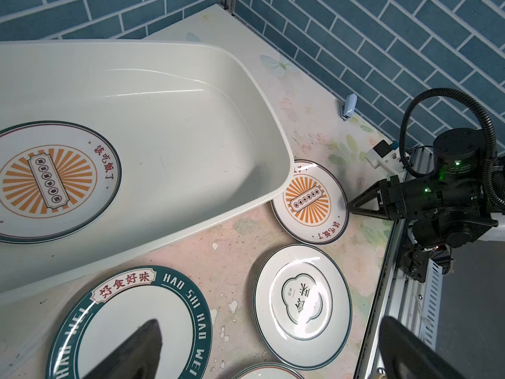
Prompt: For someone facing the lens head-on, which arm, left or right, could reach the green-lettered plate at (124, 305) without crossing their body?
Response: right

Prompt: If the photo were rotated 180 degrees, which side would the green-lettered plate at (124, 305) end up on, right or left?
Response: right

